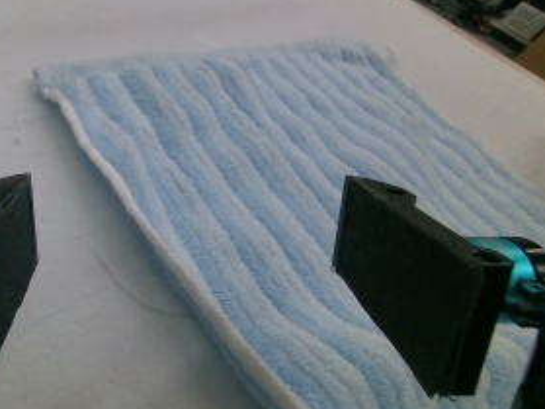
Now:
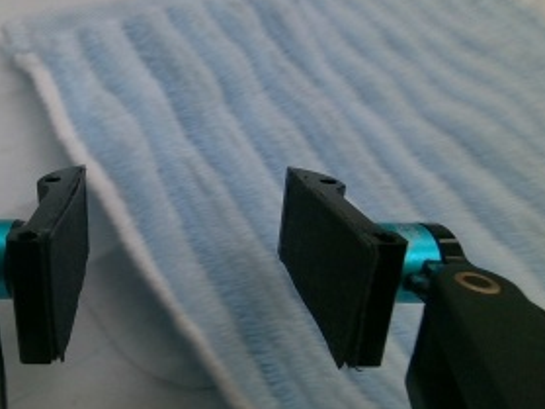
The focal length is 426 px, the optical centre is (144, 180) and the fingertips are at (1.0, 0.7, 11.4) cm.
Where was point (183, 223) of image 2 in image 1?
[166, 209]
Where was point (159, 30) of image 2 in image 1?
[147, 81]
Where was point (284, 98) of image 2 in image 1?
[236, 134]
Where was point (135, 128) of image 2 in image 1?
[133, 143]
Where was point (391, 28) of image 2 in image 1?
[313, 94]
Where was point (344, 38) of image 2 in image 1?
[279, 97]
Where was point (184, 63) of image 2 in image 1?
[165, 105]
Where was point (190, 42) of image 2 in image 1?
[169, 91]
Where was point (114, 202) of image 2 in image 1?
[122, 185]
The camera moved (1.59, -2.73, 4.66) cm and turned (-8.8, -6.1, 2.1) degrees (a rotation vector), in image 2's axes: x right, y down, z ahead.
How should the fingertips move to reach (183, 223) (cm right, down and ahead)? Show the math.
Match in image 1: (166, 209)
Lens distortion: small
Corrected for the turn = (166, 209) rotated by (8.8, 6.1, -2.1) degrees = (212, 142)
Parallax in y = 142 - 223 = -81 px
Pixels from centre = 142 - 180 = -38 px
Depth = (focal length × move down - pixels from centre × move ahead) / parallax = (426 × (-2.73) - (-38) × 4.66) / (-81) = (-1162.98 - (-177.08)) / (-81) = -985.9 / (-81) = 12.2 cm
Right of the camera = (x - centre x) × depth / focal length = (183 - 144) × 12.2 / 426 = 1.1 cm
Down from the camera = (y - centre y) × depth / focal length = (223 - 180) × 12.2 / 426 = 1.2 cm
Offset = (right, down, depth) - fingertips = (1.1, 1.2, 12.2) - (1.0, 0.7, 11.4) = (0.1, 0.5, 0.8) cm
Between the fingers? maybe
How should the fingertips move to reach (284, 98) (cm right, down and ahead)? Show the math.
Match in image 1: (236, 134)
Lens distortion: small
Corrected for the turn = (236, 134) rotated by (8.8, 6.1, -2.1) degrees = (285, 59)
Parallax in y = 59 - 98 = -39 px
Pixels from centre = 59 - 180 = -121 px
Depth = (focal length × move down - pixels from centre × move ahead) / parallax = (426 × (-2.73) - (-121) × 4.66) / (-39) = (-1162.98 - (-563.86)) / (-39) = -599.12 / (-39) = 15.4 cm
Right of the camera = (x - centre x) × depth / focal length = (284 - 144) × 15.4 / 426 = 5.1 cm
Down from the camera = (y - centre y) × depth / focal length = (98 - 180) × 15.4 / 426 = -3.0 cm
Offset = (right, down, depth) - fingertips = (5.1, -3.0, 15.4) - (1.0, 0.7, 11.4) = (4.1, -3.7, 4.0) cm
Between the fingers? no
